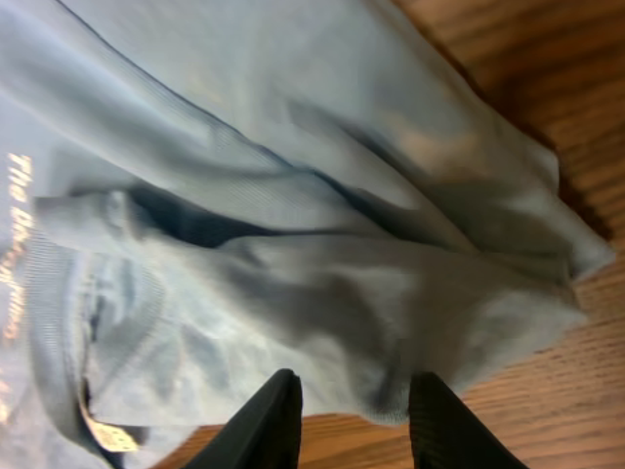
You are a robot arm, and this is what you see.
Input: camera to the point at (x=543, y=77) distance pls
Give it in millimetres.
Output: Around 102 millimetres.
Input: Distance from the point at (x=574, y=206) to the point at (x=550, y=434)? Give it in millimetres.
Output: 92 millimetres
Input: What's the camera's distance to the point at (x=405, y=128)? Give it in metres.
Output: Estimated at 0.108 metres.
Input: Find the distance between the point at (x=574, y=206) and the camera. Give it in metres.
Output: 0.112 metres.
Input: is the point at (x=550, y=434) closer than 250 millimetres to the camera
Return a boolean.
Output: True
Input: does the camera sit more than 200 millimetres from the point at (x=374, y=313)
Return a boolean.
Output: False
